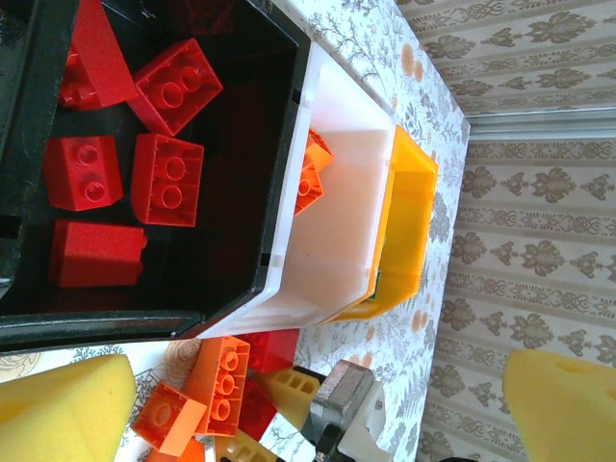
From the camera's perspective, should a hand pushing the small orange lego near (169,418) sideways away from the gripper start on its left or right side?
A) left
B) right
B
Does the part of the black container near (204,269) lie within pixel columns width / 2 to width?
A) yes
B) no
B
